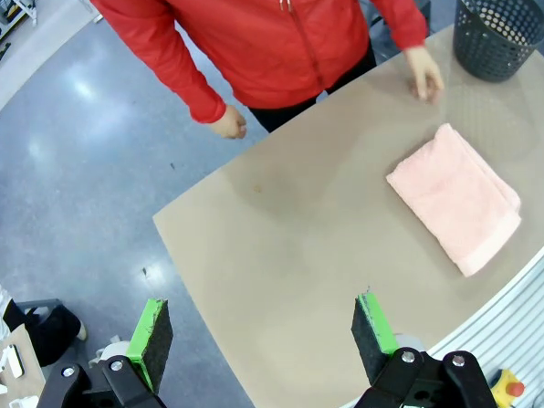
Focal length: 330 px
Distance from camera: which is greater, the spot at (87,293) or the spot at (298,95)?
the spot at (87,293)
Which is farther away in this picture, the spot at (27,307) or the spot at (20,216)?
the spot at (20,216)
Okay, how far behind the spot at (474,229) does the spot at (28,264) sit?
1.34 meters
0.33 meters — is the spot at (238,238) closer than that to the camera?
no
